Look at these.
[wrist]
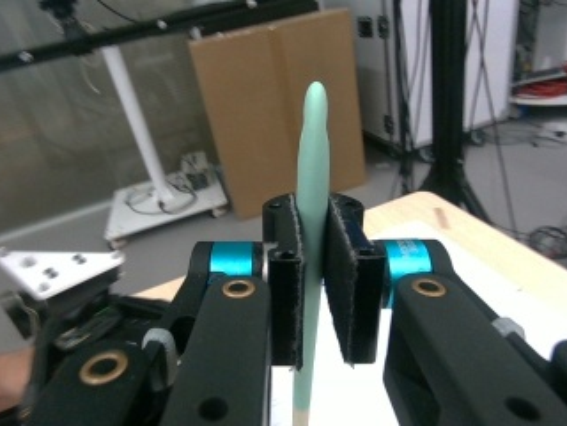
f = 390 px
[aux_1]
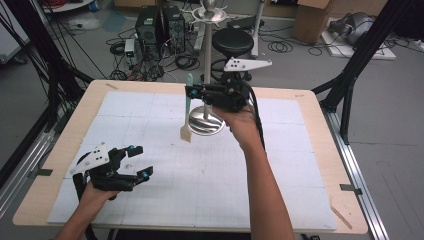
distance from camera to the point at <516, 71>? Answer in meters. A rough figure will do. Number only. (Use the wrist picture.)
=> 2.6
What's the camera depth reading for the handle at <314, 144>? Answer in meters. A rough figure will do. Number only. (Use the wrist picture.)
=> 0.1
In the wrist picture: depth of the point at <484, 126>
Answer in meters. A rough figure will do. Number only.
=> 2.4
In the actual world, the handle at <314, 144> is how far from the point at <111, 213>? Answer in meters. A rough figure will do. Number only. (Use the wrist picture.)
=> 2.6
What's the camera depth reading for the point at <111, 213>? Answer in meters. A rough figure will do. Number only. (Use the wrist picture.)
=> 2.4
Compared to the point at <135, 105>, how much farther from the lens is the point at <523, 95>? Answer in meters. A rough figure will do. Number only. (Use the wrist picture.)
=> 0.5
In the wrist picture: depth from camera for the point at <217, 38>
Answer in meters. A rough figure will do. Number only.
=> 1.7
